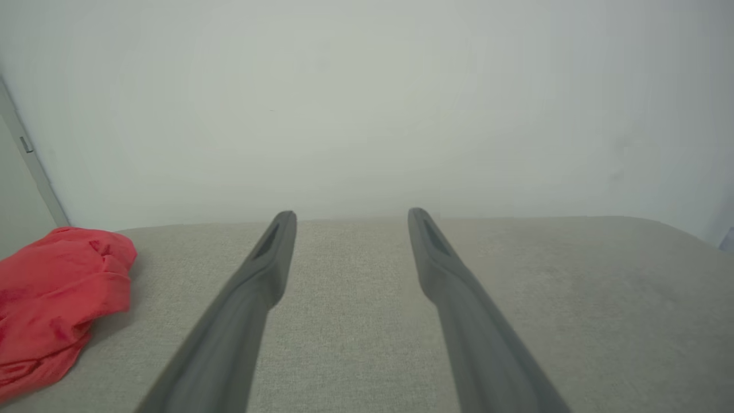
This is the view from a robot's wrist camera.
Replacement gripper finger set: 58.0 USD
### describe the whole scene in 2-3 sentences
The view looks past two grey gripper fingers across a mostly empty, speckled grey surface. Some crumpled fabric lies at the left, and a plain pale wall fills the background.

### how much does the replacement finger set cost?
The replacement gripper finger set costs 58.0 USD.

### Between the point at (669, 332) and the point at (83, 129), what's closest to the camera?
point at (669, 332)

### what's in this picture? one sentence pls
Two grey gripper fingers reach out over a grey surface with a piece of fabric lying on it, in front of a pale wall.

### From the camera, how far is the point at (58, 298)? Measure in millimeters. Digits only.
246

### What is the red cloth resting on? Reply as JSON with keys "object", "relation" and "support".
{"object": "red cloth", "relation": "on", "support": "grey surface"}

